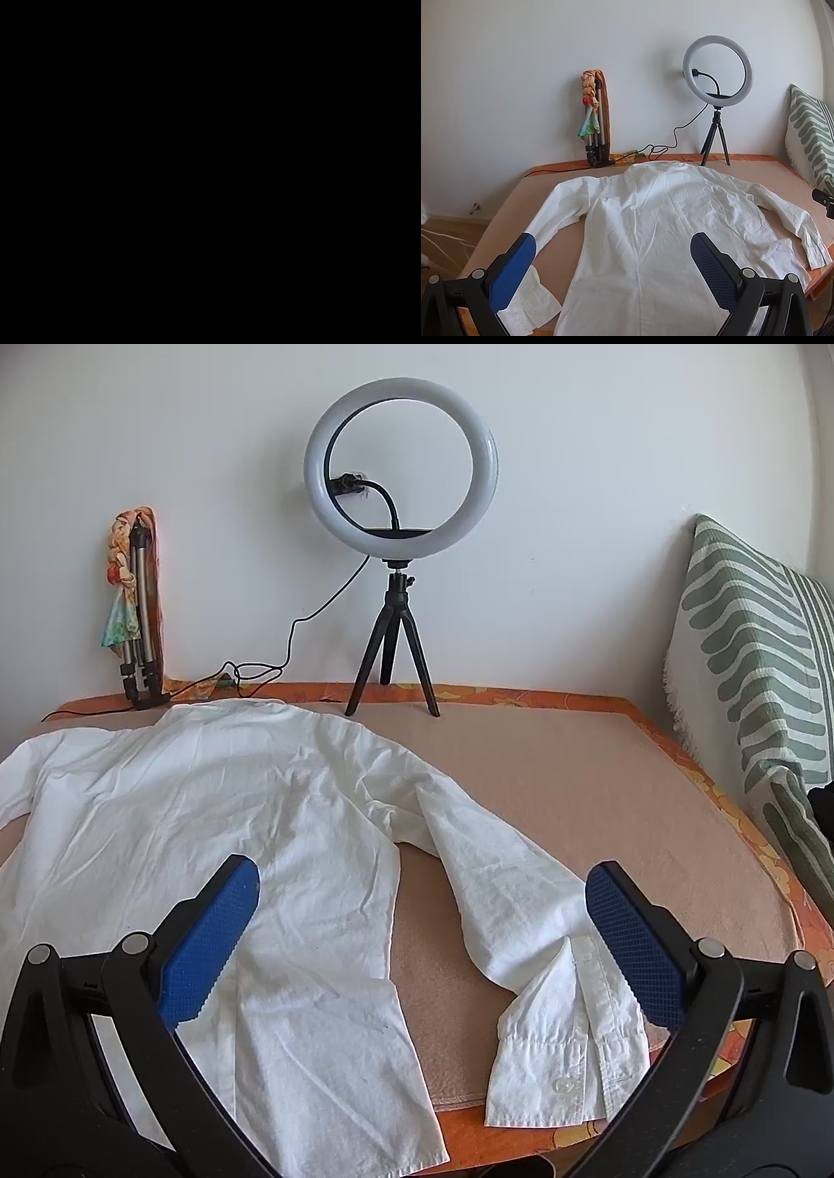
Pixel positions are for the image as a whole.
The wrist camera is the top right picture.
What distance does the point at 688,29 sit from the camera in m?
0.512

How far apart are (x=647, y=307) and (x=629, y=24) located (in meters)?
0.758

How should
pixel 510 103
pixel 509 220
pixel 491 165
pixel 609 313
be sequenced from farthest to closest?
pixel 491 165
pixel 510 103
pixel 509 220
pixel 609 313

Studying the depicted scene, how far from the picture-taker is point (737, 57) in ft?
1.824

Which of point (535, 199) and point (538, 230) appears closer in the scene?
point (538, 230)

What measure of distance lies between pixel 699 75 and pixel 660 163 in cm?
37.0

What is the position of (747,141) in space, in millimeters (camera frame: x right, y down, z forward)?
(563, -132, 726)

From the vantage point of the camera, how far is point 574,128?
2.143 ft

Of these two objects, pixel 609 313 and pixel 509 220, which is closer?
pixel 609 313

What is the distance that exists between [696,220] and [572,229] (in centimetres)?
27.0

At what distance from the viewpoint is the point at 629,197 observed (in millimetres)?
426

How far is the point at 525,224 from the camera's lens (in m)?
0.380

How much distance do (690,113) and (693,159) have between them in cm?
18.0

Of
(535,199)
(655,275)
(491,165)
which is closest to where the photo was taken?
(655,275)

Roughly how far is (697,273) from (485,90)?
35.25 inches

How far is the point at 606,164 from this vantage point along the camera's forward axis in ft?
2.110

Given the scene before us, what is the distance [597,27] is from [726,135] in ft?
2.167

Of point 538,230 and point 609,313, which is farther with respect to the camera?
point 538,230

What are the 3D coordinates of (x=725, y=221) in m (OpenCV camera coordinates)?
(0.221, 0.115, 0.355)

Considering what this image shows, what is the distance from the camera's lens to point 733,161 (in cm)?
66.1

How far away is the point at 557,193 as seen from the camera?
1.322 ft

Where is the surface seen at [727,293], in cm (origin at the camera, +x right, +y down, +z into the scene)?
(4.6, 5.4, 5.8)

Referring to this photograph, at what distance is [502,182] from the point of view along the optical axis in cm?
72.7
